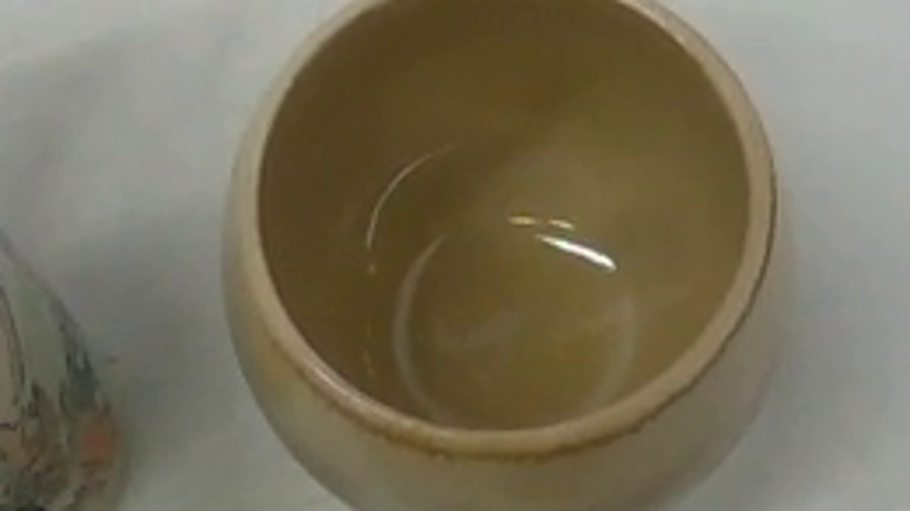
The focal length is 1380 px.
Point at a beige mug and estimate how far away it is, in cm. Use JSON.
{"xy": [505, 204], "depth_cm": 29.5}
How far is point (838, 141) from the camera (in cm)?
31.4
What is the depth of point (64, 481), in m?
0.256
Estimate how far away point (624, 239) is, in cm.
29.1
